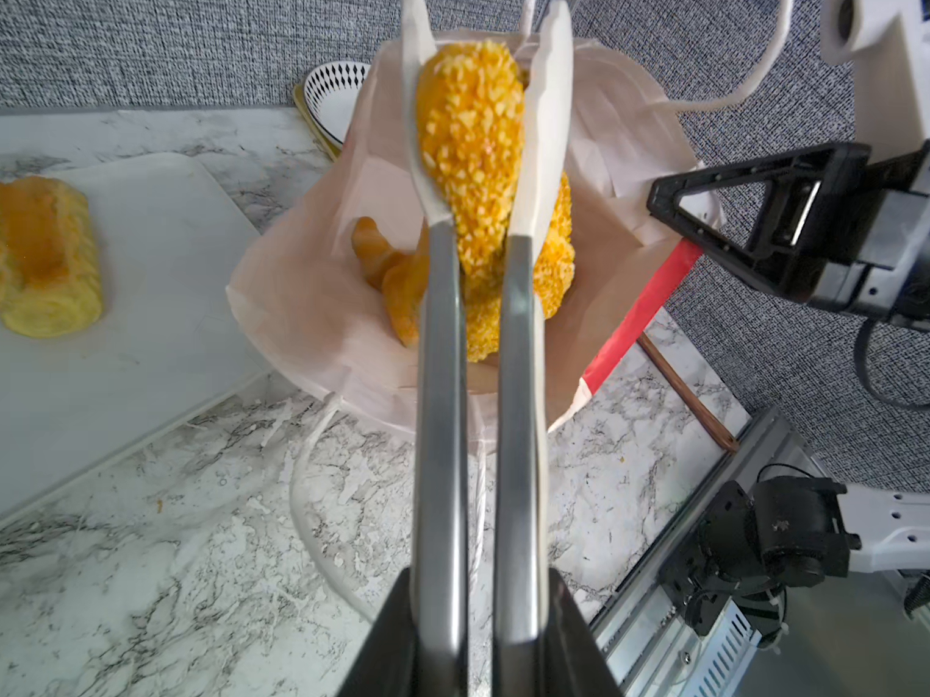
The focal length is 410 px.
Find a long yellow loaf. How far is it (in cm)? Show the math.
Position in the image: (38, 250)
Edge pixels: (23, 178), (55, 336)
Span in pixels = sqrt((55 - 23)**2 + (336 - 178)**2) = 161 px
Physical span ~ 13.5 cm
Depth = focal length * physical span / span in pixels = 410 * 13.5 / 161 = 34.4 cm
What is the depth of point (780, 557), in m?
0.392
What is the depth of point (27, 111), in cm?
40.9
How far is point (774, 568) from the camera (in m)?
0.397
